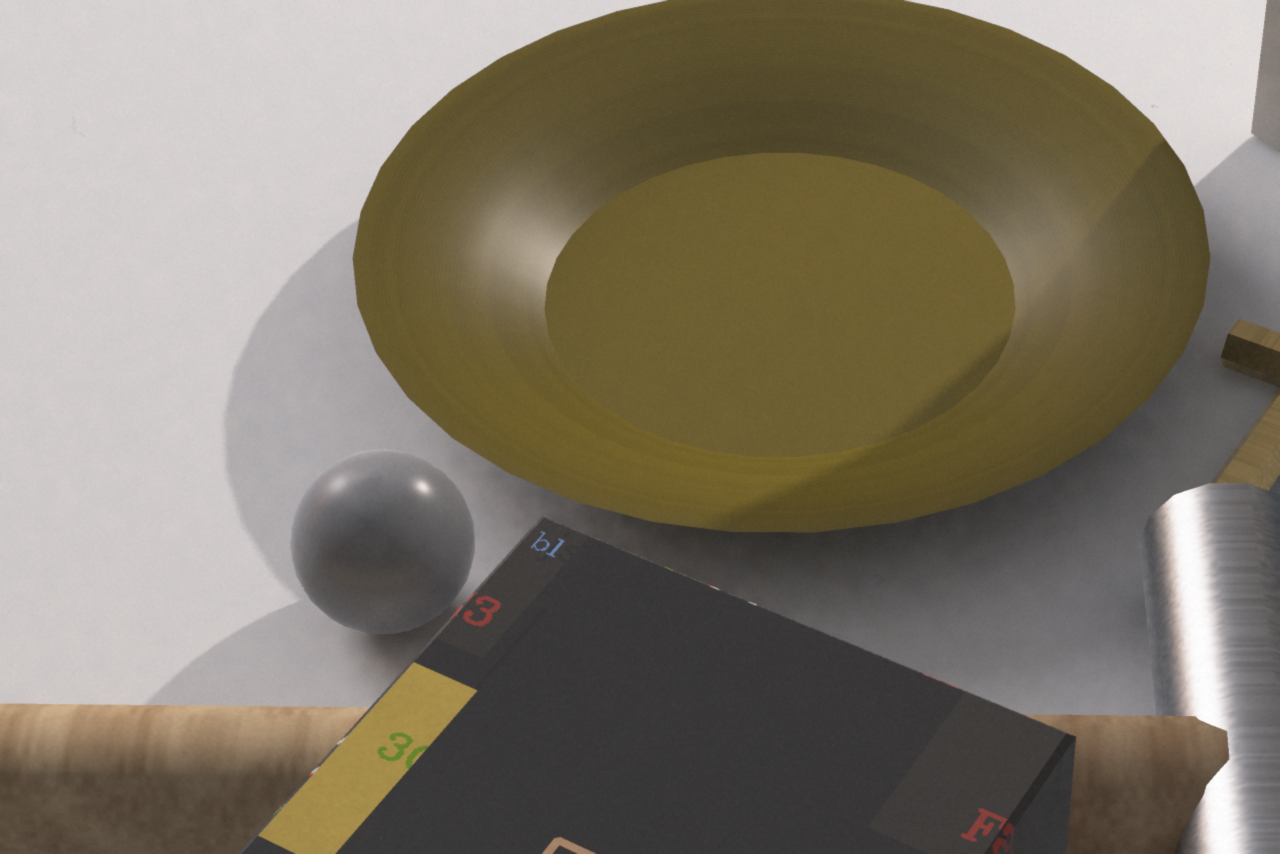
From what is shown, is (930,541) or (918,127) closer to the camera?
(930,541)

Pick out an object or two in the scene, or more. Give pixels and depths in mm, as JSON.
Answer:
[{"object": "ball", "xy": [382, 541], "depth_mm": 502}]

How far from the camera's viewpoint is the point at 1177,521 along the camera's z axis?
502mm

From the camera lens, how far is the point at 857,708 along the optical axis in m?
0.328

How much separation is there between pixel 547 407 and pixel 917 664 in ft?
0.270

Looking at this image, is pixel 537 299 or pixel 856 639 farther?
pixel 537 299

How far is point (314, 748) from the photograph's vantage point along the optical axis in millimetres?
471

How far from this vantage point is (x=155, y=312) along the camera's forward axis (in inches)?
23.09

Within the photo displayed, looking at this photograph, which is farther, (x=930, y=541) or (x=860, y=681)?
(x=930, y=541)

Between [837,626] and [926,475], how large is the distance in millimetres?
30

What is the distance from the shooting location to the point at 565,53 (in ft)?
2.009

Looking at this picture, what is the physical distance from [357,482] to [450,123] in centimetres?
11.2

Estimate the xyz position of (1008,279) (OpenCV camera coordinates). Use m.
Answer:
(0.068, -0.027, 0.578)

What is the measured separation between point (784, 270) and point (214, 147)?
0.398 feet

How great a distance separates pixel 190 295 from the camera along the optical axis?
0.590m

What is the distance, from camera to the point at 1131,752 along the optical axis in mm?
465

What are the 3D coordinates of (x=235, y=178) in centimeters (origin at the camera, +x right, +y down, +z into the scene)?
(-7.9, -4.9, 61.6)

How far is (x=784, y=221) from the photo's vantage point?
0.593 m
